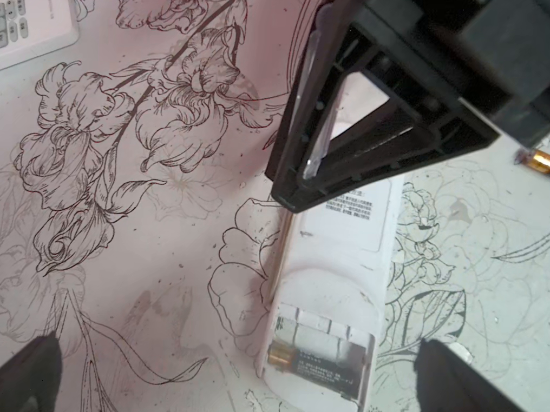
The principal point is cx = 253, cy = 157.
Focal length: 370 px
<question>I need the 3D location of the seated battery in the camera's coordinate frame (x right, y down, z forward). What is it in cm?</question>
<answer>(3.7, 9.6, 18.0)</answer>
<question>Express the face-down remote's location in a fingertip-centered frame whose axes match the camera (x right, y down, z forward). Units: cm.</question>
<answer>(5.1, 1.4, 9.5)</answer>
